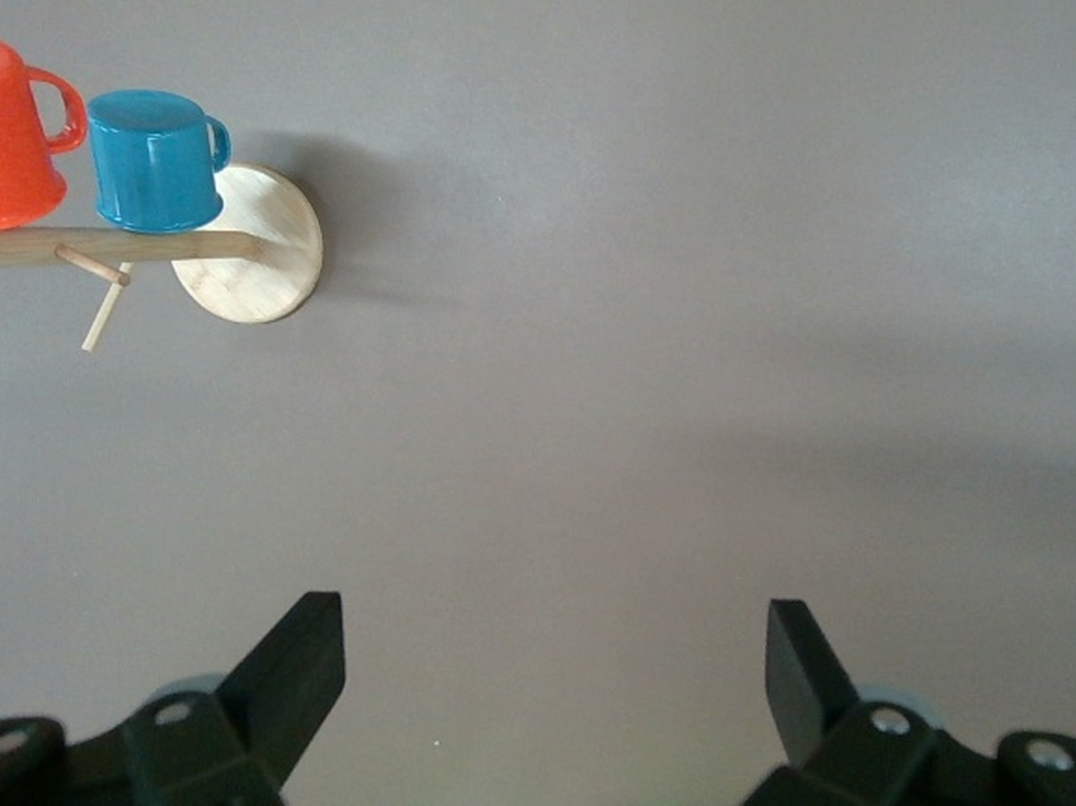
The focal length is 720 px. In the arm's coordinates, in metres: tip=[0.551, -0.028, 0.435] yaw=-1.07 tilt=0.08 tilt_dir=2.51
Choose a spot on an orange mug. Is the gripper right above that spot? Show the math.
Orange mug: pixel (32, 138)
Spot straight below the gripper: (630, 376)
Error right in the picture ≈ -0.274 m
Error up in the picture ≈ 0.154 m
Picture right, in the arm's axes = (cos(yaw), sin(yaw)) = (cos(-1.07), sin(-1.07)) = (0.480, -0.877)
Picture up, in the arm's axes = (-sin(yaw), cos(yaw)) = (0.877, 0.480)
Move = error right × picture right + error up × picture up = -0.274 × (0.480, -0.877) + 0.154 × (0.877, 0.480) = (0.004, 0.314) m
New position = tip + move = (0.551, -0.028) + (0.004, 0.314) = (0.555, 0.286) m
Distance to move = √(0.004² + 0.314²) = 0.314 m
Lined up (within 0.02 m)? 0.314 ≥ 0.02, so no
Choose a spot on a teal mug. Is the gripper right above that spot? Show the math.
Teal mug: pixel (159, 159)
Spot straight below the gripper: (630, 376)
Error right in the picture ≈ -0.284 m
Error up in the picture ≈ 0.161 m
Picture right, in the arm's axes = (cos(yaw), sin(yaw)) = (cos(-1.07), sin(-1.07)) = (0.480, -0.877)
Picture up, in the arm's axes = (-sin(yaw), cos(yaw)) = (0.877, 0.480)
Move = error right × picture right + error up × picture up = -0.284 × (0.480, -0.877) + 0.161 × (0.877, 0.480) = (0.005, 0.326) m
New position = tip + move = (0.551, -0.028) + (0.005, 0.326) = (0.556, 0.298) m
Distance to move = √(0.005² + 0.326²) = 0.326 m
Lined up (within 0.02 m)? 0.326 ≥ 0.02, so no
